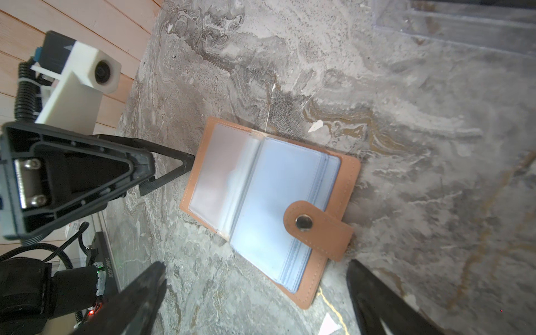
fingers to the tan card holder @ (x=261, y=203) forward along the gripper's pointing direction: 6.2 cm
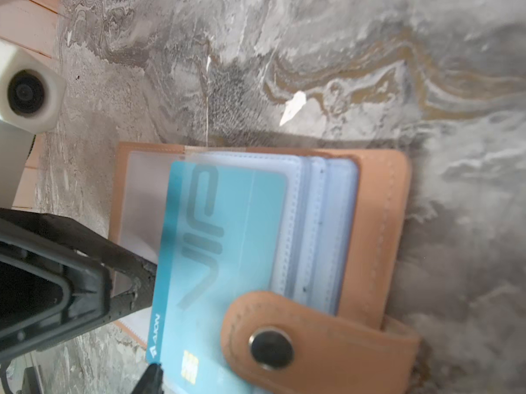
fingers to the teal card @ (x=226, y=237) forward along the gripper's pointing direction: 2.4 cm
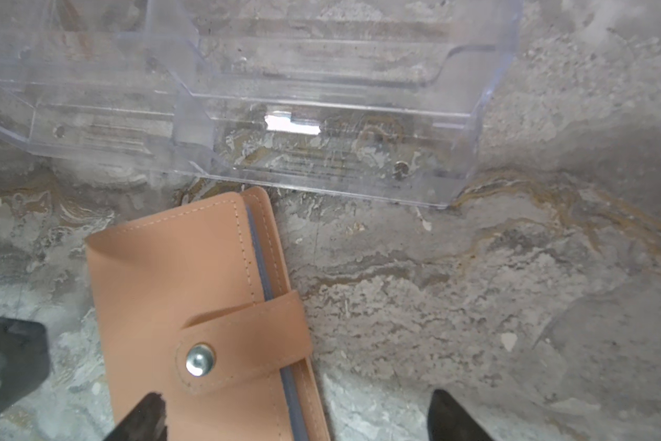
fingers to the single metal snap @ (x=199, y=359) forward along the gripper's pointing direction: 2.6 cm
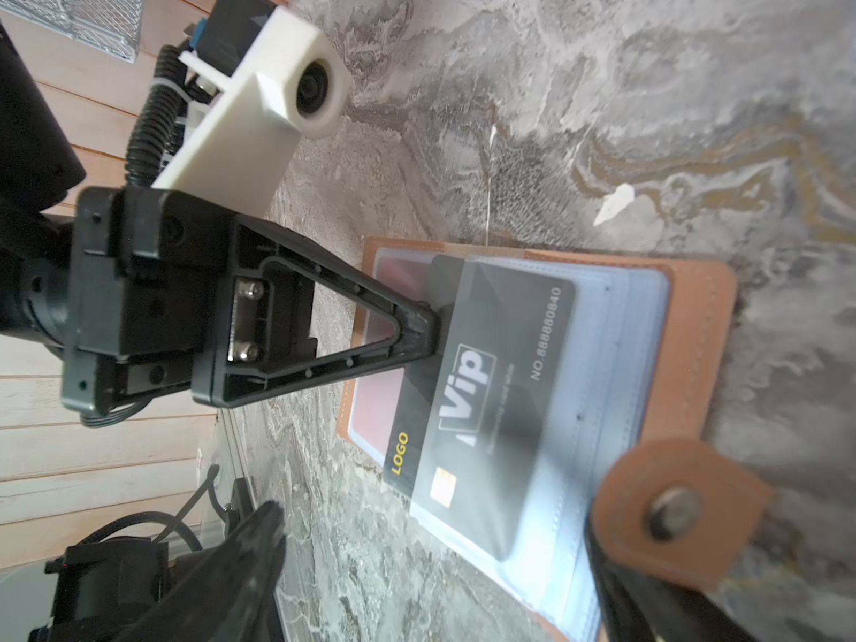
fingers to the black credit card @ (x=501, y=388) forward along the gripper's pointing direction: 3.2 cm
